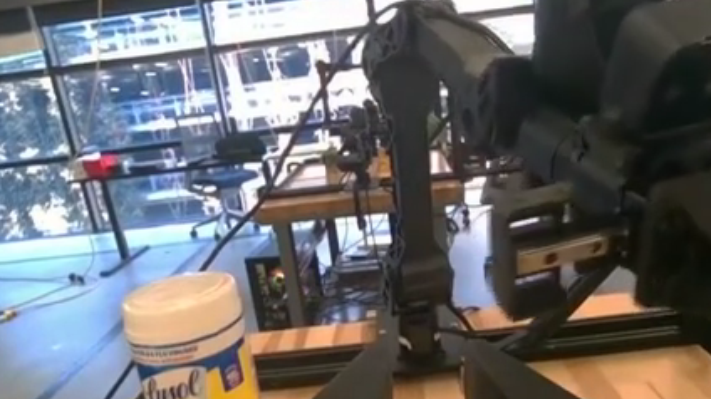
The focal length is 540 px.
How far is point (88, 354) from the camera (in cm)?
305.0
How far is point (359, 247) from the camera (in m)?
3.344
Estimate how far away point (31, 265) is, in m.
4.695
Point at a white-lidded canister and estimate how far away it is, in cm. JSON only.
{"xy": [190, 379], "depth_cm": 48.1}
